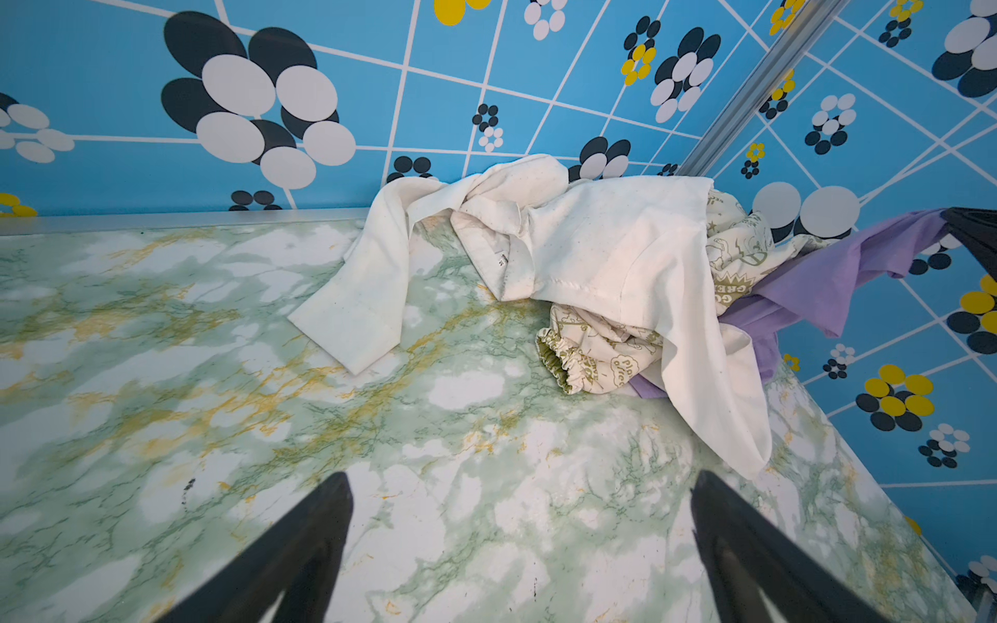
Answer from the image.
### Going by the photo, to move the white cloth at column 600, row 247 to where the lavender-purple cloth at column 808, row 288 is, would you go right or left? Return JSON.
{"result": "right"}

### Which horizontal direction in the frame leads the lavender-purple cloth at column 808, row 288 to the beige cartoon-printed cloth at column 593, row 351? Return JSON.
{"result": "left"}

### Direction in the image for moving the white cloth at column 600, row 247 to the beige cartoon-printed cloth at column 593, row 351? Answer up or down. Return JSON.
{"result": "down"}

